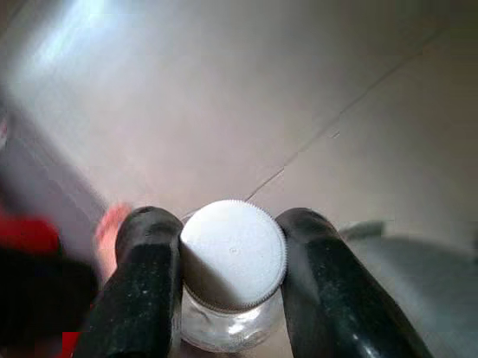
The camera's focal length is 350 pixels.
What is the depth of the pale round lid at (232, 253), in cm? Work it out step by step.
True size: about 2.6 cm
Opposite edges: (229, 201), (237, 310)
Apparent size = sqrt((237 - 229)^2 + (310 - 201)^2) = 109 px
Depth = focal length * true size / apparent size = 350 * 2.6 / 109 = 8.3 cm
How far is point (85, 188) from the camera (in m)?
0.761
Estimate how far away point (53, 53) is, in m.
0.757
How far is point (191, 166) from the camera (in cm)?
69.9
